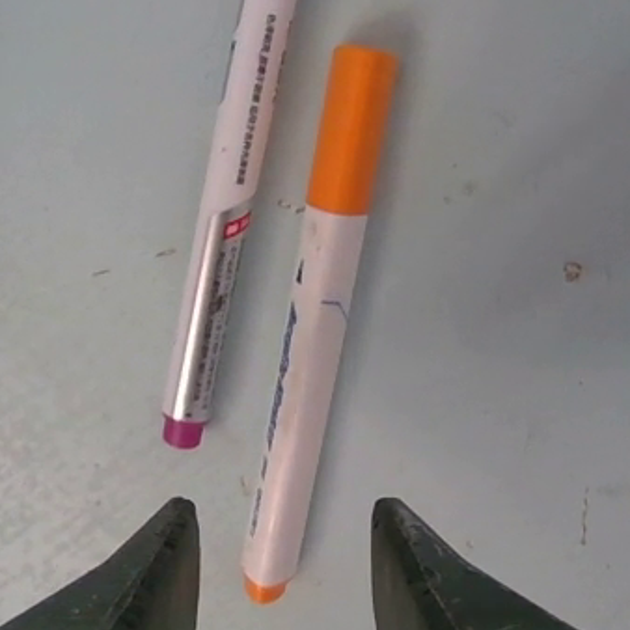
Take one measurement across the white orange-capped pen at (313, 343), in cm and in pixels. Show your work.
True size ~ 11.9 cm
Endpoints: (267, 602), (367, 48)
Size in pixels = sqrt((367 - 267)**2 + (602 - 48)**2) = 563 px
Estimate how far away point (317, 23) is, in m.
0.153
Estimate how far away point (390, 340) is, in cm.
17.4
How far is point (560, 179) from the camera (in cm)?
15.9
